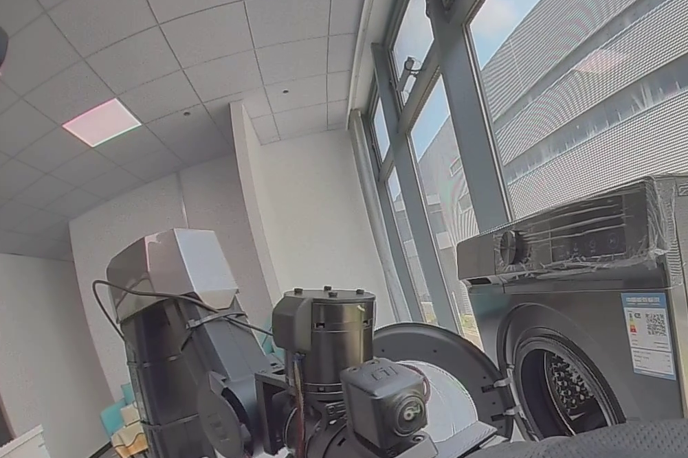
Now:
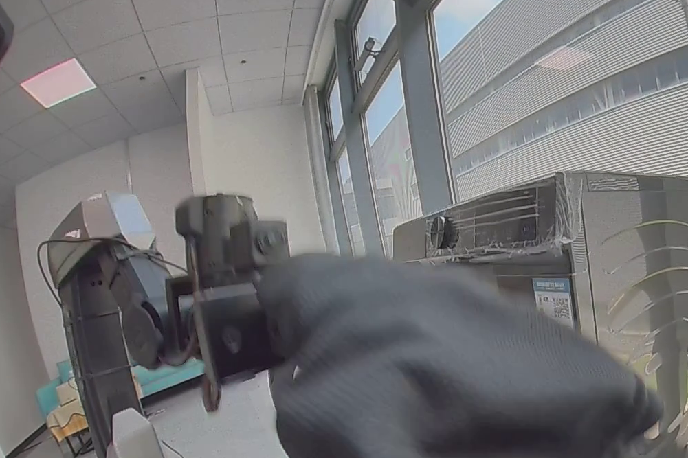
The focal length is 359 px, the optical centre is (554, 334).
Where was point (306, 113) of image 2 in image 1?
[352, 137]
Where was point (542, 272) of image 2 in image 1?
[633, 286]
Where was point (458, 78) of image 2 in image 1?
[497, 90]
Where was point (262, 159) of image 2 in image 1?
[313, 185]
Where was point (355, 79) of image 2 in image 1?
[398, 99]
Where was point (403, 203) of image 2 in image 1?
[452, 216]
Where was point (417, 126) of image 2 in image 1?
[465, 140]
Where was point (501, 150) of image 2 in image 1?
[544, 158]
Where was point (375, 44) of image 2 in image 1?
[415, 63]
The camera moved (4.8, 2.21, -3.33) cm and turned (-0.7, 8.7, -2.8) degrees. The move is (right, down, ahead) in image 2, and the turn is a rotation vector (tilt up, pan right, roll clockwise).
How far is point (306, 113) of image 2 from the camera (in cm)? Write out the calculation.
Same point in image 1: (352, 137)
Lens distortion: too large to triangulate
Estimated depth: about 337.4 cm
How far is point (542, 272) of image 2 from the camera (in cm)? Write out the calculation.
Same point in image 1: (633, 286)
Lens distortion: small
With the camera's turn undone = (633, 286) rotated by (0.7, -8.7, 2.8) degrees = (580, 285)
Parallax in x = 580 - 542 = 38 px
Pixels from centre = 580 - 554 = 26 px
Depth = (focal length * move right - pixels from centre * move ahead) / parallax = (359 * 4.8 - 26 * (-3.33)) / 38 = (1723.2 - (-86.58)) / 38 = 1809.78 / 38 = 47.6 cm
